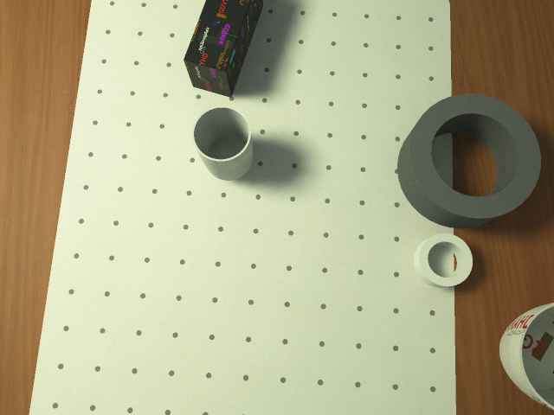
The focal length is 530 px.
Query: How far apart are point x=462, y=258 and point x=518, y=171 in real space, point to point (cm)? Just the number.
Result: 9
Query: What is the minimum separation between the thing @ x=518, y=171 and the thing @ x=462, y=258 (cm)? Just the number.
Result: 1
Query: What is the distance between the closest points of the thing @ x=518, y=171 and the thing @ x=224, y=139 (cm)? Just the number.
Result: 14
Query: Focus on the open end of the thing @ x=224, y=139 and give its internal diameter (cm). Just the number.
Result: 5
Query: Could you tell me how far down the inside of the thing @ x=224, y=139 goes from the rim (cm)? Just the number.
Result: 6
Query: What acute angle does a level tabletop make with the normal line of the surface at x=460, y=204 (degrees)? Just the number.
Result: 90
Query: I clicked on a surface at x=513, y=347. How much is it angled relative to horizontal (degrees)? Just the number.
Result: 86
